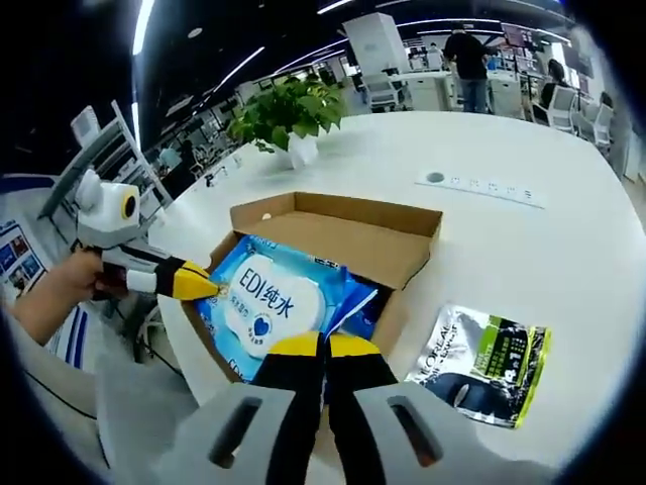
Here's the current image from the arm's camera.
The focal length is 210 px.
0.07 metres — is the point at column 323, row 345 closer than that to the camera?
no

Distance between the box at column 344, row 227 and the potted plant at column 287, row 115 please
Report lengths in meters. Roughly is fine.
My estimate is 0.42 metres.

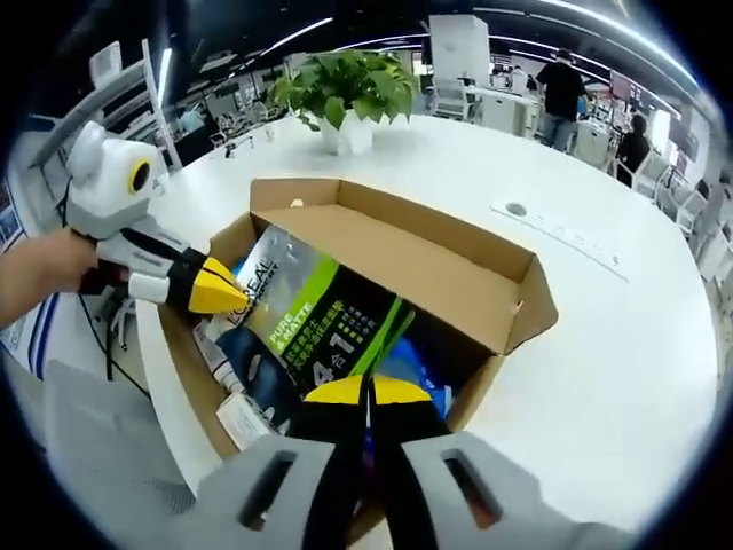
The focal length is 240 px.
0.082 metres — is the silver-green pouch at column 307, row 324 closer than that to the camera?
no

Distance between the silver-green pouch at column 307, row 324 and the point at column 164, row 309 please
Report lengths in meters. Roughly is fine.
My estimate is 0.18 metres.

